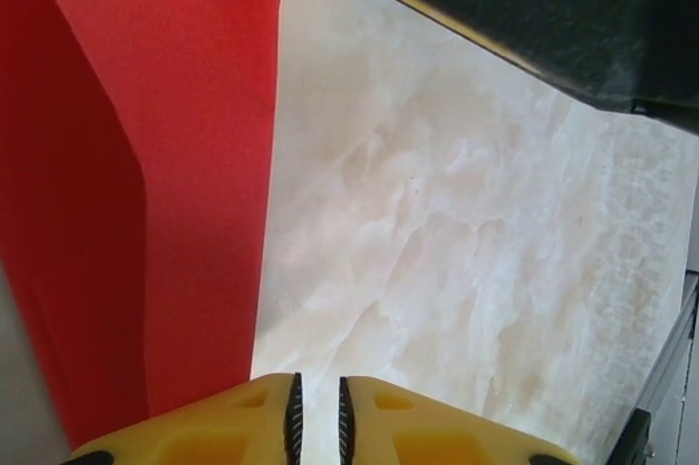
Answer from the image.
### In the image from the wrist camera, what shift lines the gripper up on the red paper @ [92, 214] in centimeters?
3.4 left; 3.7 up

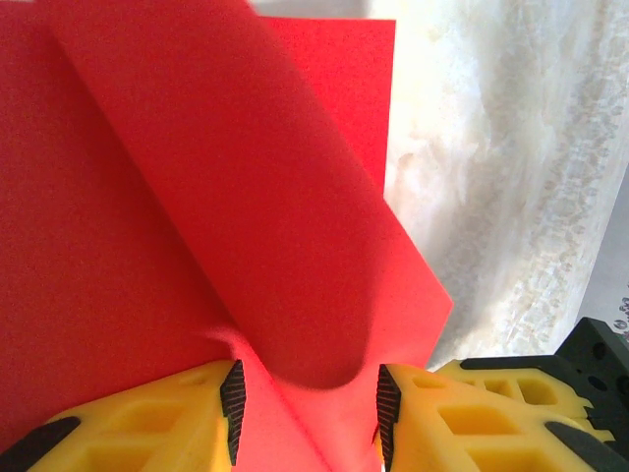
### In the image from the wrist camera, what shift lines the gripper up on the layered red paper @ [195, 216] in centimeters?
2.2 left; 4.4 up

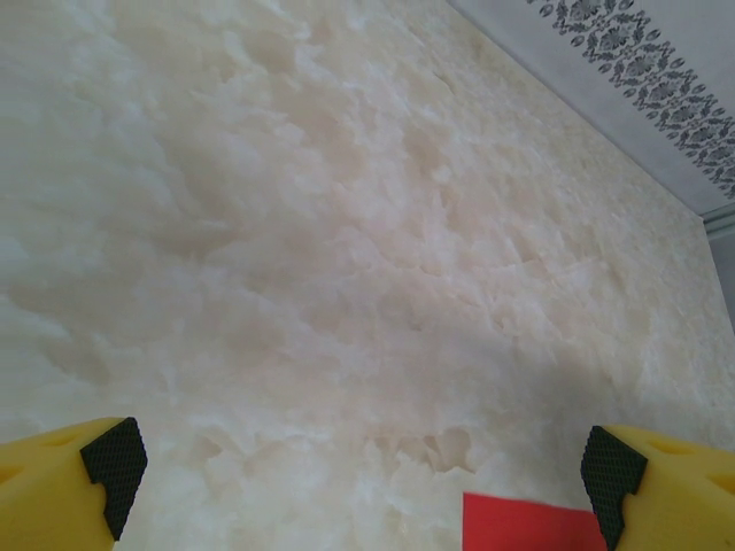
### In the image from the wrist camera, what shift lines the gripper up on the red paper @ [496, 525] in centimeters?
8.4 right; 18.9 down

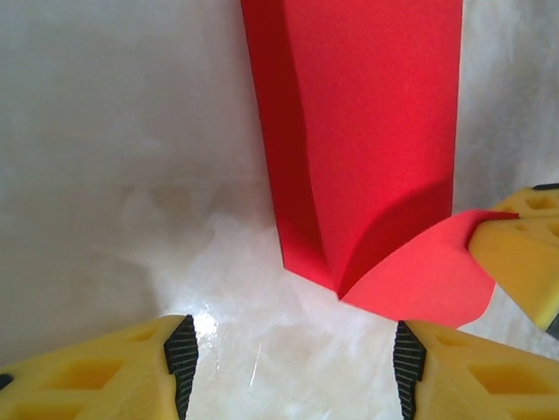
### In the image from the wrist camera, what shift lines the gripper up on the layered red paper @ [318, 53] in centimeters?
0.6 right; 5.8 up

